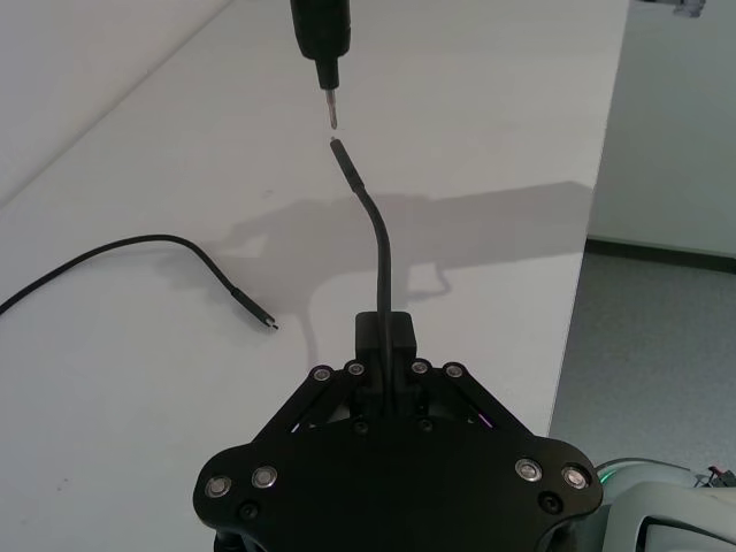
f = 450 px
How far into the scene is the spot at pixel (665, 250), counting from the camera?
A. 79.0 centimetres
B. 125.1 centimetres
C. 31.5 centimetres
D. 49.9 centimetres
B
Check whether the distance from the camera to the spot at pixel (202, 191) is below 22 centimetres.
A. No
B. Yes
A
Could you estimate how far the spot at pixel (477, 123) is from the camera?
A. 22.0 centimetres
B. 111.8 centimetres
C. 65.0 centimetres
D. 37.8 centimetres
D
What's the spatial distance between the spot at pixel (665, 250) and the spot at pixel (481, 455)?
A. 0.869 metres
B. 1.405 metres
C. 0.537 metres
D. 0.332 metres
B
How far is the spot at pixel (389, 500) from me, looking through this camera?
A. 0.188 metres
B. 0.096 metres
B
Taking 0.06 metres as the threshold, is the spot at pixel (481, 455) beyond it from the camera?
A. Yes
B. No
A
